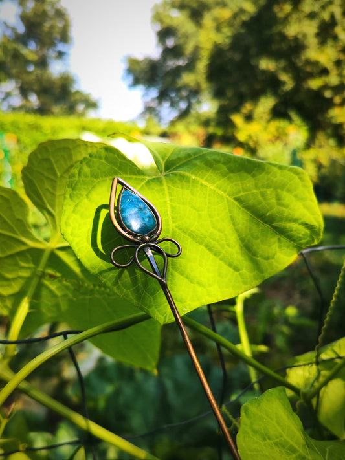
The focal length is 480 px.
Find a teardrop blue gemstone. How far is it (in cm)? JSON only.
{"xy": [136, 213], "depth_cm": 19.6}
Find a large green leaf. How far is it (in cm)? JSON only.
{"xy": [197, 215], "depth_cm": 21.4}
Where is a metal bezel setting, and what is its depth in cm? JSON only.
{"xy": [119, 219], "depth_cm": 19.5}
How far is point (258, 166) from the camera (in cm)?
20.7
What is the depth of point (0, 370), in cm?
22.3
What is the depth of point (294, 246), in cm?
20.8
